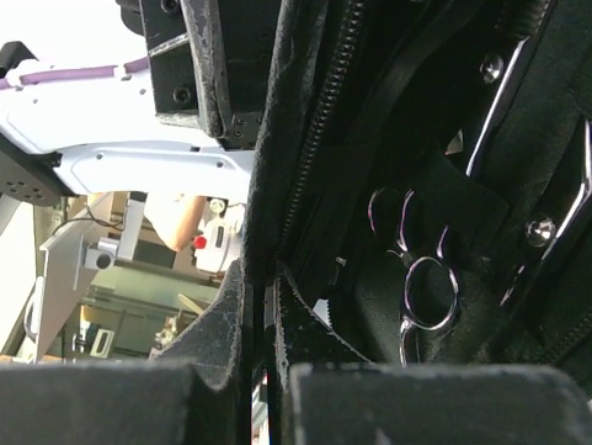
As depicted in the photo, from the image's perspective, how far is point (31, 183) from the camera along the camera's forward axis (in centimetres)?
40.2

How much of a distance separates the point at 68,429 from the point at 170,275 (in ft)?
15.931

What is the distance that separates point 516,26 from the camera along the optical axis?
0.149 m

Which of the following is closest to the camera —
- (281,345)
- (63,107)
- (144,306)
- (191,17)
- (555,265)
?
(281,345)

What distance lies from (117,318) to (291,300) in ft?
15.582

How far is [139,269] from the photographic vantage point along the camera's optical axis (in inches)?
179.74

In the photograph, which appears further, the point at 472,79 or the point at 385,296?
the point at 385,296

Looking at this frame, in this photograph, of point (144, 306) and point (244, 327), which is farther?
point (144, 306)

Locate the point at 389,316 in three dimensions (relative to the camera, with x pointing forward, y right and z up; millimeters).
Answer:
(226, 43, -43)

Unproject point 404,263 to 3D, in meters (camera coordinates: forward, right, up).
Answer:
(0.221, 0.049, -0.018)

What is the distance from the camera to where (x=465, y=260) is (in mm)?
207

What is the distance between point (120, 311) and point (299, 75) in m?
4.761

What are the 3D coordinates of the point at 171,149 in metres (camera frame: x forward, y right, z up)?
(0.394, -0.104, 0.060)

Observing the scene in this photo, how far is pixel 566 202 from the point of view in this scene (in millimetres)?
157

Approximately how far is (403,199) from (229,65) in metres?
0.092

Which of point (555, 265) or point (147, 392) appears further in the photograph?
point (555, 265)

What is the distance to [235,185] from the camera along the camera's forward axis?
40.9cm

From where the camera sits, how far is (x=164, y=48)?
0.521 feet

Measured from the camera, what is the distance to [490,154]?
0.179 meters

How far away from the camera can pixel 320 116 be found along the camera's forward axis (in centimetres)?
13.1

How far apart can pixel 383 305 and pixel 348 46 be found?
13.5 cm

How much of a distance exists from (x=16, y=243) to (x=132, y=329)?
50.99 inches

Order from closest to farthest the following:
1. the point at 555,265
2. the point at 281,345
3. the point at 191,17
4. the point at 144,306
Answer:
the point at 281,345 < the point at 191,17 < the point at 555,265 < the point at 144,306
